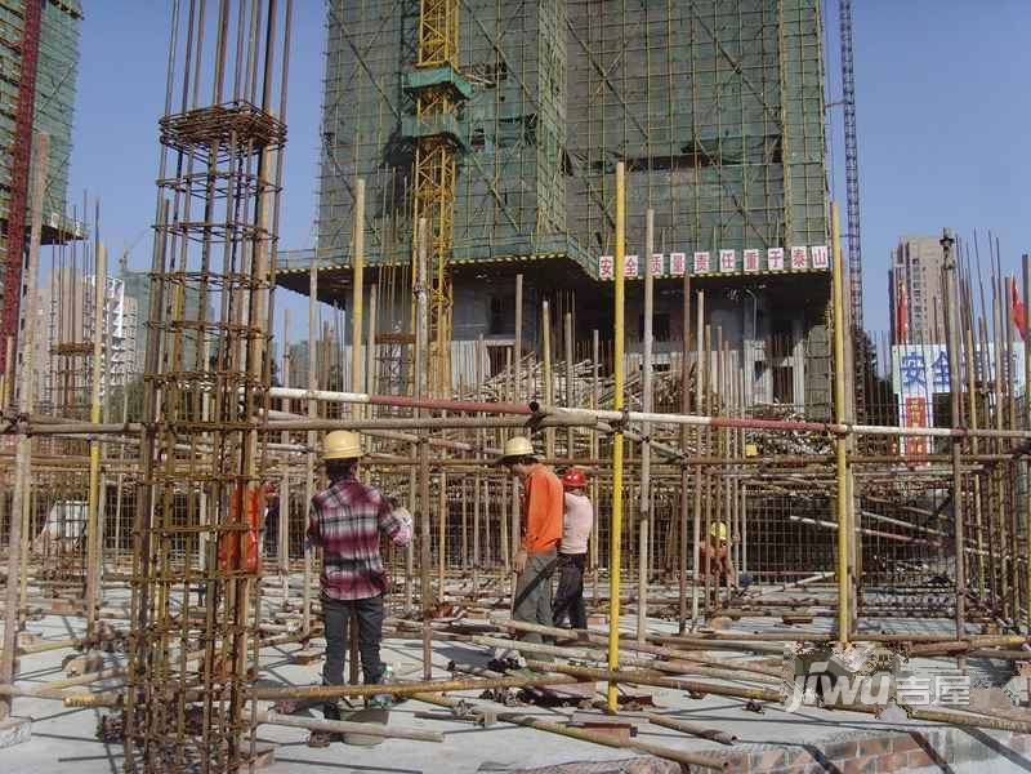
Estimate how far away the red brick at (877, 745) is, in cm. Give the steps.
Opposite edges: (863, 746), (889, 743)
Physical span ≈ 14.9 cm
Span in pixels = sqrt((889 - 863)^2 + (746 - 743)^2) = 26 px
Focal length ≈ 1050 px
Depth = focal length * physical span / span in pixels = 1050 * 14.9 / 26 = 601.7 cm
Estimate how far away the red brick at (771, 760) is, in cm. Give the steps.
Opposite edges: (753, 773), (785, 751)
Physical span ≈ 21.0 cm
Span in pixels = sqrt((785 - 753)^2 + (773 - 751)^2) = 39 px
Depth = focal length * physical span / span in pixels = 1050 * 21.0 / 39 = 565.4 cm
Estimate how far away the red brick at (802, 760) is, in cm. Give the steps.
Opposite edges: (787, 767), (820, 766)
Physical span ≈ 18.5 cm
Span in pixels = sqrt((820 - 787)^2 + (767 - 766)^2) = 33 px
Depth = focal length * physical span / span in pixels = 1050 * 18.5 / 33 = 588.6 cm
